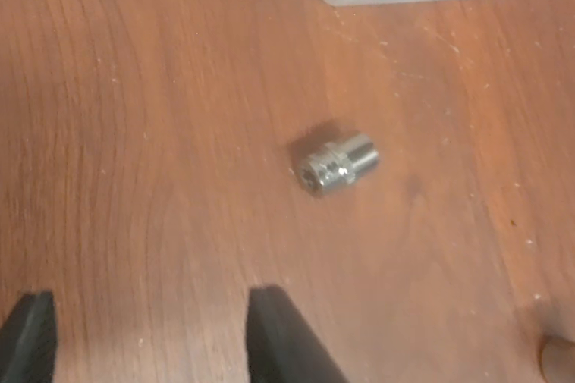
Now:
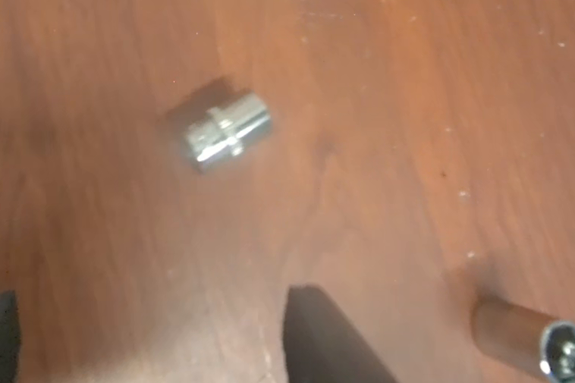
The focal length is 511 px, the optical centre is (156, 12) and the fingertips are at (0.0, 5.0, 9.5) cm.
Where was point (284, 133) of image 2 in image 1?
[380, 171]
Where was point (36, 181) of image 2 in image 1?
[182, 189]
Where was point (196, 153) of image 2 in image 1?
[318, 179]
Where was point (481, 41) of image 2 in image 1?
[543, 111]
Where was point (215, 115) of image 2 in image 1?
[331, 148]
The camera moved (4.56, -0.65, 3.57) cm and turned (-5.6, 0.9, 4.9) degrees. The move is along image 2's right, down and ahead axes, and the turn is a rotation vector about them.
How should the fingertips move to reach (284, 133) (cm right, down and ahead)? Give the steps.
Match in image 1: (380, 171)
Lens distortion: small
With the camera's turn undone = (380, 171) rotated by (5.6, -0.9, -4.9) degrees = (376, 98)
Parallax in x = 376 - 284 = 92 px
Pixels from centre = 376 - 156 = 220 px
Depth = (focal length * move right - pixels from centre * move ahead) / parallax = (511 * 4.56 - 220 * 3.57) / 92 = (2330.16 - 785.4) / 92 = 1544.76 / 92 = 16.8 cm
Right of the camera: about 4.2 cm
Down from the camera: about 3.7 cm
From the fingertips = (right, down, depth) - fingertips = (4.2, 3.7, 16.8) - (0.0, 5.0, 9.5) = (4.2, -1.3, 7.3) cm
Between the fingers? no
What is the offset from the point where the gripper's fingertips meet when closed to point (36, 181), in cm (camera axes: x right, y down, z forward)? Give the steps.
Match in image 1: (182, 189)
Lens distortion: small
With the camera's turn undone = (182, 189) rotated by (5.6, -0.9, -4.9) degrees = (186, 132)
Parallax in x = 186 - 36 = 150 px
Pixels from centre = 186 - 156 = 30 px
Depth = (focal length * move right - pixels from centre * move ahead) / parallax = (511 * 4.56 - 30 * 3.57) / 150 = (2330.16 - 107.1) / 150 = 2223.06 / 150 = 14.8 cm
Right of the camera: about -3.5 cm
Down from the camera: about 4.6 cm
From the fingertips = (right, down, depth) - fingertips = (-3.5, 4.6, 14.8) - (0.0, 5.0, 9.5) = (-3.5, -0.4, 5.3) cm
Between the fingers? no
